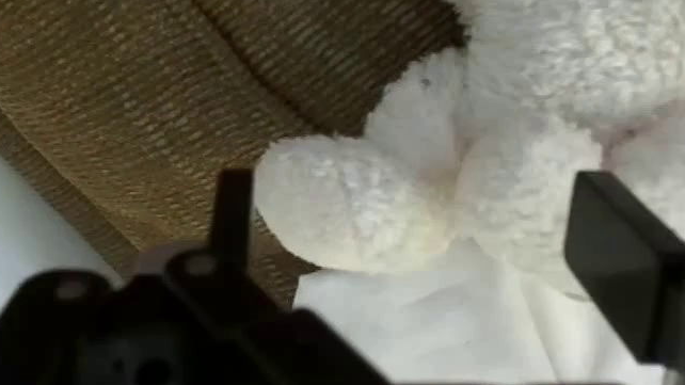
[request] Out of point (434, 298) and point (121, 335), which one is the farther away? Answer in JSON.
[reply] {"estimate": "point (434, 298)"}
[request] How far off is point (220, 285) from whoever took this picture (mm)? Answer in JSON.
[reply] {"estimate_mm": 116}
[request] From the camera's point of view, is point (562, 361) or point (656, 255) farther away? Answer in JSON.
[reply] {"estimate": "point (562, 361)"}
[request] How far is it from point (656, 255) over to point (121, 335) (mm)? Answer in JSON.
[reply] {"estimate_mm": 87}
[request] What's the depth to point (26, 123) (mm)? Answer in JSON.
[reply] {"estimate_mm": 289}
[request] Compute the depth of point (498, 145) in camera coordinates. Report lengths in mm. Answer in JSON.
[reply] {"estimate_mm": 211}
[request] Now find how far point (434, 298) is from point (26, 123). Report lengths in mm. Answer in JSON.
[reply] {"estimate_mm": 166}
